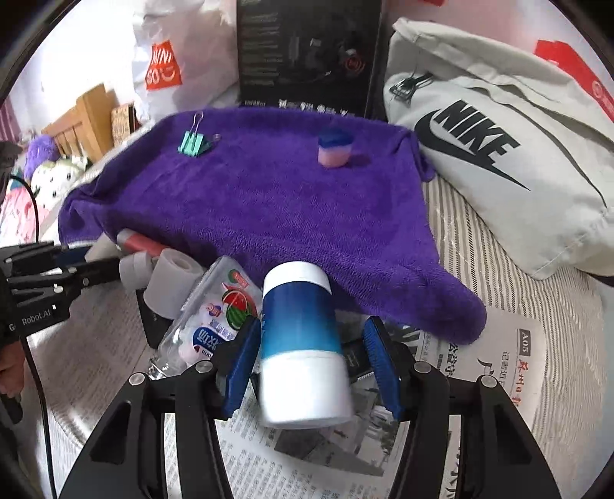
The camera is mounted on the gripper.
How much more distant from the viewpoint is the point at 151,225 than the point at 306,378? (in cm)
5.1 cm

Of the point at 272,366 and the point at 248,187, which one is farther from the camera?
the point at 248,187

Distance between the point at 151,225 and the point at 388,75 please
(in cm)
33.1 cm

So which is further, the point at 200,242 or the point at 256,167?
the point at 256,167

how far away is the point at 388,75 from the camera in this shot
(in cm)
23.7 cm

Could you work out the distance between the point at 200,242 and the point at 256,167? (in cm)
12.0 cm

